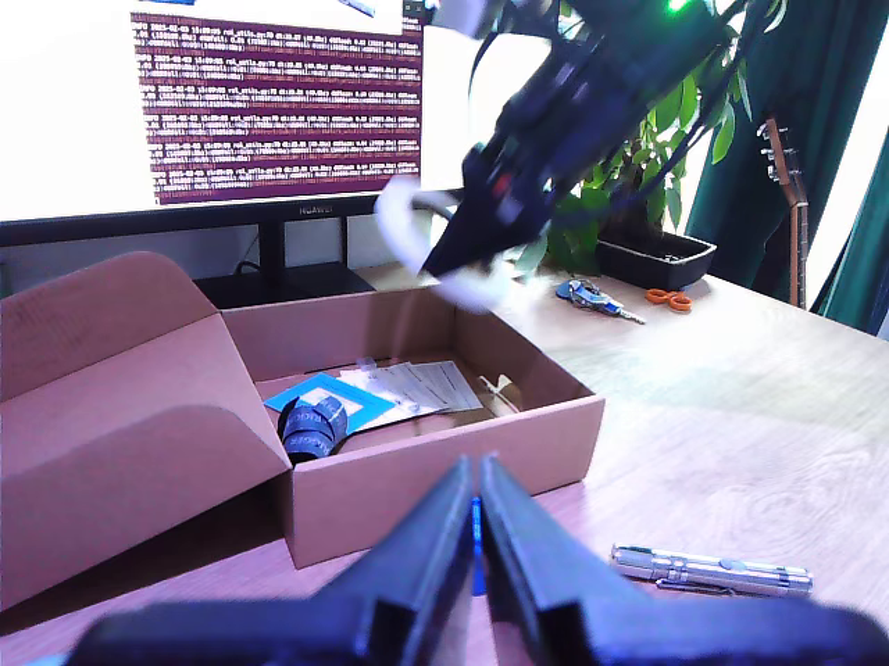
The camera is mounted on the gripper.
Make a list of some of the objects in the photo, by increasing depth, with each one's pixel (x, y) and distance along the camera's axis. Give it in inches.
1. silver metal pen: [670, 569], 14.0 in
2. brown cardboard box: [131, 410], 14.9 in
3. dark blue ribbon roll: [306, 432], 15.7 in
4. black computer monitor: [121, 117], 17.3 in
5. blue paper card: [363, 407], 19.0 in
6. orange scissors: [677, 301], 29.3 in
7. acoustic guitar: [784, 168], 41.6 in

